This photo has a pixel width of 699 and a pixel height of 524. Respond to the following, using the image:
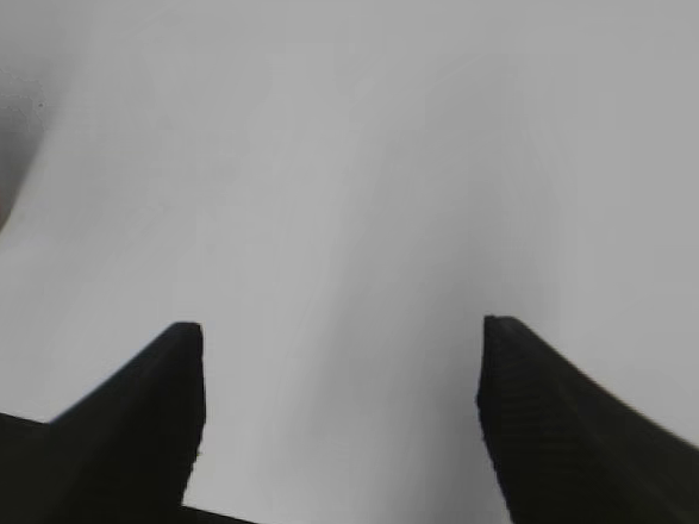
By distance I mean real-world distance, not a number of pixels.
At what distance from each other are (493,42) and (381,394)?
275 mm

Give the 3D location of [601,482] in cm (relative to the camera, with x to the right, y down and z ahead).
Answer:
(3.0, 2.6, 7.1)

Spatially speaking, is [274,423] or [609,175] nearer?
[274,423]

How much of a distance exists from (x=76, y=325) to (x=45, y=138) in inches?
5.44

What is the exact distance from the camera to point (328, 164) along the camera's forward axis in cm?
40.4

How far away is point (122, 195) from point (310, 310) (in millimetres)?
150

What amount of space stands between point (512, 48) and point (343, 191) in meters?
0.174

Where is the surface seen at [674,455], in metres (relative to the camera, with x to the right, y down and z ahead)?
(0.040, 0.024, 0.074)

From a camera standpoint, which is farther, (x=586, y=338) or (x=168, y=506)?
(x=586, y=338)

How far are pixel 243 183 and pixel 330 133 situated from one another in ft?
0.233

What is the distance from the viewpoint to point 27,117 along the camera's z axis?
0.412 metres

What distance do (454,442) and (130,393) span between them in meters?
0.288

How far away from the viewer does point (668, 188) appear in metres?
0.401

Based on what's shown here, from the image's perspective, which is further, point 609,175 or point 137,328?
point 609,175

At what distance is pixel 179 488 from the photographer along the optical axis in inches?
4.14

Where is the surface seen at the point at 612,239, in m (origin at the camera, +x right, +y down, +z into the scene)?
(0.174, -0.015, 0.388)

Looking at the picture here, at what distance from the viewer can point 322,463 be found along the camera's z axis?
343mm

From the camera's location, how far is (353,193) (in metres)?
0.397

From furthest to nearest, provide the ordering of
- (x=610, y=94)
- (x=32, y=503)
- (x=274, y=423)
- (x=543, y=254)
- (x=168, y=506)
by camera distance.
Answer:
(x=610, y=94) → (x=543, y=254) → (x=274, y=423) → (x=168, y=506) → (x=32, y=503)

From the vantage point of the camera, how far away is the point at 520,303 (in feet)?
1.227

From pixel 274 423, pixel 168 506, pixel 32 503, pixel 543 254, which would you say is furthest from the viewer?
pixel 543 254

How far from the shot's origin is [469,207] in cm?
39.5

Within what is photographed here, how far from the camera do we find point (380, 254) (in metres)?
0.384
